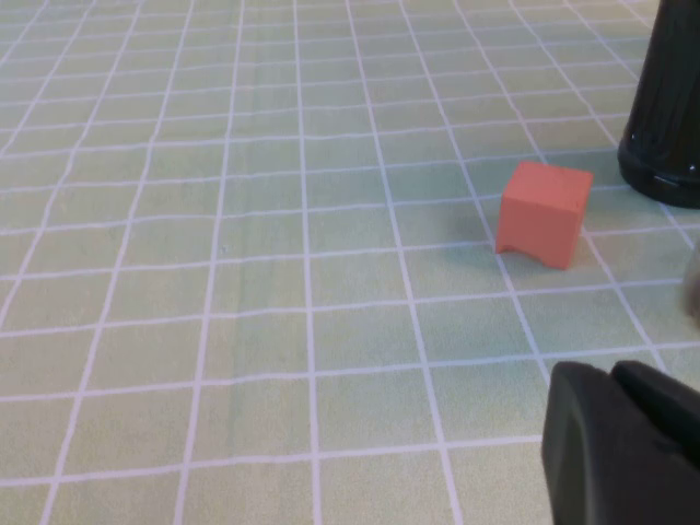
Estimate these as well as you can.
**Does the point at (592, 394) or the point at (586, 50) sit farther from the camera?**
point at (586, 50)

**Between the point at (364, 186) and the point at (553, 172), which is at greater depth?**
point at (364, 186)

**Is the point at (334, 181) at less than 66 centimetres from the camera? True or false?**
true

**In three-dimensional space, how far apart are the point at (553, 172) and the point at (592, 394)? [centimeters]**
23.9

